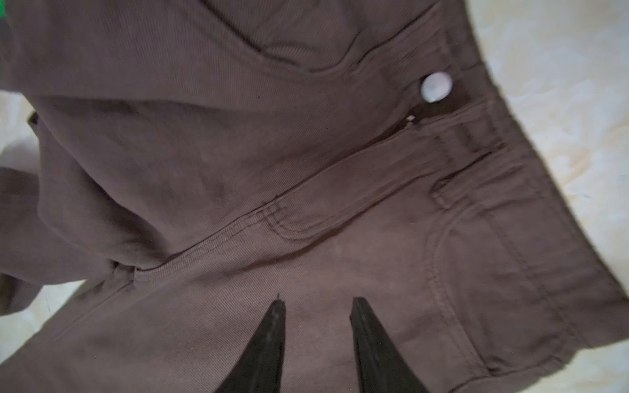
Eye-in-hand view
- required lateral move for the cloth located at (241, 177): Left.
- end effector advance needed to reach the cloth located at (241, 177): 104 mm.
